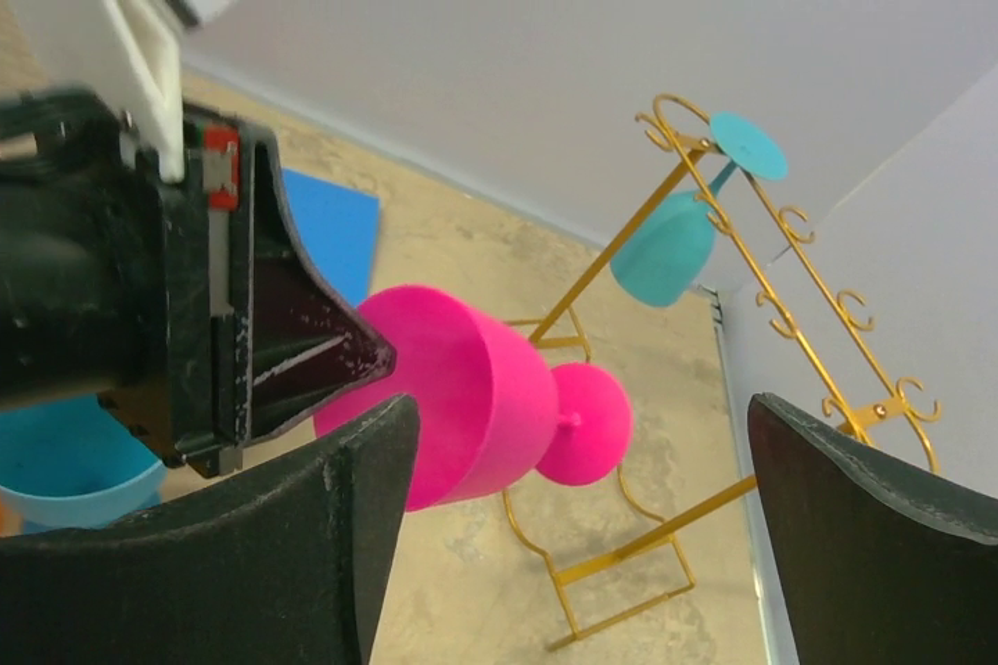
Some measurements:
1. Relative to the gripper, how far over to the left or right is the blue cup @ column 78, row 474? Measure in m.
0.300 m to the left
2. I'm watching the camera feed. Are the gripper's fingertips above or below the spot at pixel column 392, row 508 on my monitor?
above
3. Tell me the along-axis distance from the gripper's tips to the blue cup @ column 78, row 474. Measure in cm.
7.6 cm
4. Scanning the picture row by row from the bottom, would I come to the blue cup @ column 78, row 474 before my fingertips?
yes
